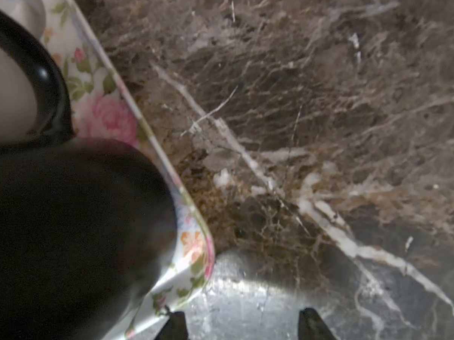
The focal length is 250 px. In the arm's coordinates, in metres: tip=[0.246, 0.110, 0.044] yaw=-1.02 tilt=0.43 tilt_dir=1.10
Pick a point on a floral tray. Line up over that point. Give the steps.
Floral tray: at (107, 113)
Going straight down, the gripper lands at: (256, 281)
Gap right in the image ≈ -0.074 m
Gap up in the image ≈ 0.077 m
Image right, in the arm's axes = (cos(yaw), sin(yaw)) = (cos(-1.02), sin(-1.02)) = (0.523, -0.852)
Image up, in the arm's axes = (-sin(yaw), cos(yaw)) = (0.852, 0.523)
Move = gap right · image right + gap up · image up = -0.074 · (0.523, -0.852) + 0.077 · (0.852, 0.523) = (0.027, 0.103) m
New position = tip + move = (0.246, 0.110) + (0.027, 0.103) = (0.273, 0.213) m
Length of the move = √(0.027² + 0.103²) = 0.106 m
Lined up before moving (within 0.02 m)? 0.106 ≥ 0.02, so no
